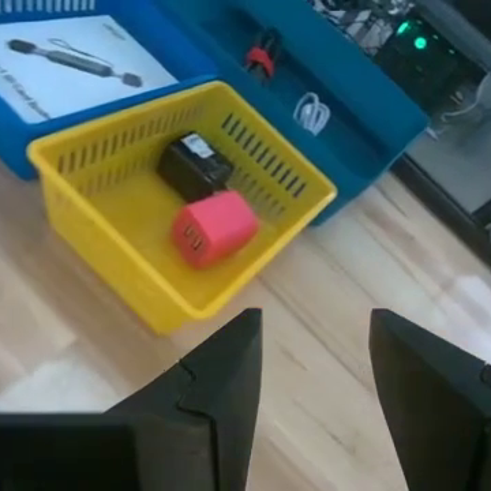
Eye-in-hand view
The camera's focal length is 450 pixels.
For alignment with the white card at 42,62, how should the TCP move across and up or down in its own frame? To center the white card at 42,62 on the tool axis, the gripper moves 151 mm left and 68 mm up.
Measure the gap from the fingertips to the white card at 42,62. From the end effector fingertips to the white card at 42,62 it is 252 mm.
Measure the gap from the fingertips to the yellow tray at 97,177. From the end effector fingertips to the yellow tray at 97,177 it is 196 mm.
